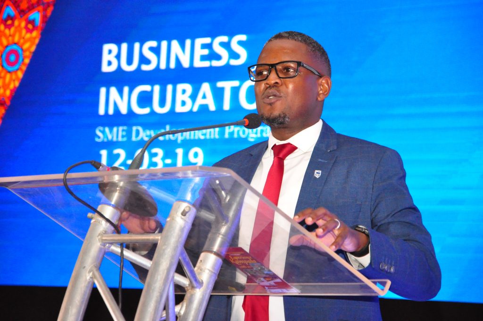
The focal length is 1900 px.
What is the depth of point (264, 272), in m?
3.77
